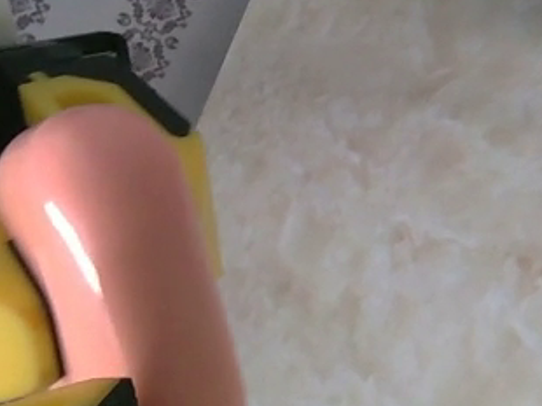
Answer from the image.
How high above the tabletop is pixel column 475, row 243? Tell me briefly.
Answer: Its height is 0 millimeters.
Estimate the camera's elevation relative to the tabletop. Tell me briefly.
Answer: It's 271 millimeters up.
